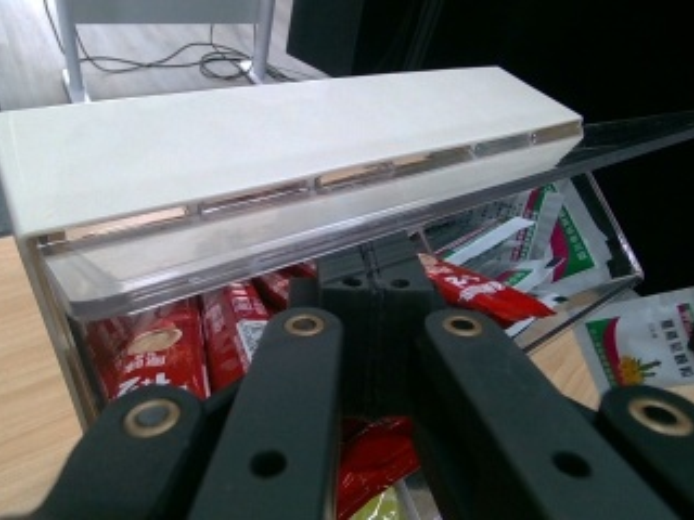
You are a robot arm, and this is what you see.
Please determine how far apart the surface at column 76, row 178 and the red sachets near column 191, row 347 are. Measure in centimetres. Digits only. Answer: 6.0
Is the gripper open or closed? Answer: It looks closed.
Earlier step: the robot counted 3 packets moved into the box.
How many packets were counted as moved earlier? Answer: 3 packets
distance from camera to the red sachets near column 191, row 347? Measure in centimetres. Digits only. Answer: 13.4
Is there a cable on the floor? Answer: Yes, there is.
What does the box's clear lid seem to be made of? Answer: It seems to be made of transparent plastic.
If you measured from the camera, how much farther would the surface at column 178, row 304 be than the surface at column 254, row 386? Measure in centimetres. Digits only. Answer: 9.9
